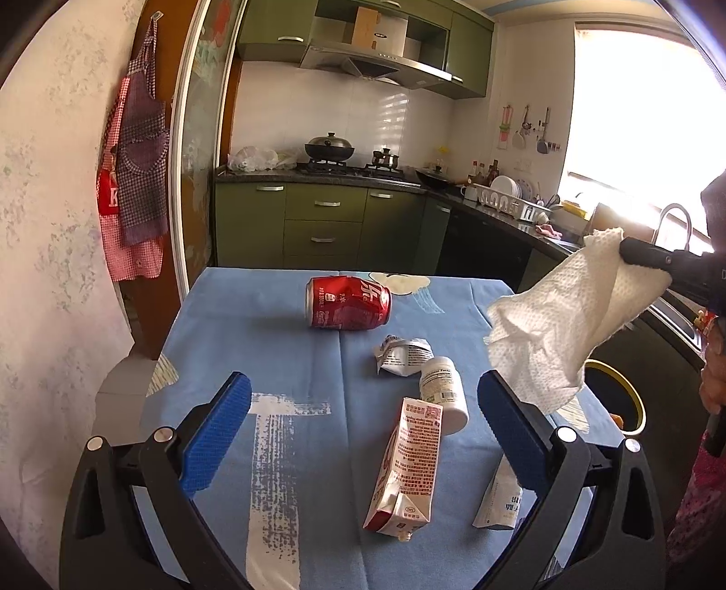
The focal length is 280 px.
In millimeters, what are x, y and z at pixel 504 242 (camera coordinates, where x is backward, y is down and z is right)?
(-1116, -233, 626)

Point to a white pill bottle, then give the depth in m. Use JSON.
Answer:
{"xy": [446, 393], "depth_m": 0.250}

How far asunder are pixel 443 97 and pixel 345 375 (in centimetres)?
241.2

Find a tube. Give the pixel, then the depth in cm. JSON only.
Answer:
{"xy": [500, 500], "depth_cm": 17.2}

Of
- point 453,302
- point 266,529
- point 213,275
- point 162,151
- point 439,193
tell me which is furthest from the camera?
point 439,193

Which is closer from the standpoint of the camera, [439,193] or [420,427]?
[420,427]

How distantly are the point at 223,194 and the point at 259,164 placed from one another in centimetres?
35.8

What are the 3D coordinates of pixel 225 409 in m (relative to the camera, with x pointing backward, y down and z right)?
(-0.084, 0.040, -0.049)

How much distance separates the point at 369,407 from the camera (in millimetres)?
279

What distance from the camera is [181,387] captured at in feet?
0.81

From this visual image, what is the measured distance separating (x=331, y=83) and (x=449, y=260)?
149.8 cm

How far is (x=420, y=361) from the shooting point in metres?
0.32

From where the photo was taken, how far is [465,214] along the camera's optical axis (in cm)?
134.7

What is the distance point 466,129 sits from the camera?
1.82 m

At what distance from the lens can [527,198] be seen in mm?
1476

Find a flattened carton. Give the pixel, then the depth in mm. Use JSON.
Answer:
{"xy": [407, 468], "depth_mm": 174}

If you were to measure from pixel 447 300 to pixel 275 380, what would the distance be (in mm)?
342

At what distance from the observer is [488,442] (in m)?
0.25

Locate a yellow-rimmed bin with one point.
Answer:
(630, 400)

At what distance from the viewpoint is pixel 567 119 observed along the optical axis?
3.514 ft

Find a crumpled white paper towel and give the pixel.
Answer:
(550, 327)

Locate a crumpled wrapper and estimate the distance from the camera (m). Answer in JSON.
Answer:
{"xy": [400, 356], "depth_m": 0.327}

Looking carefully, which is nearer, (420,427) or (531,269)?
(420,427)
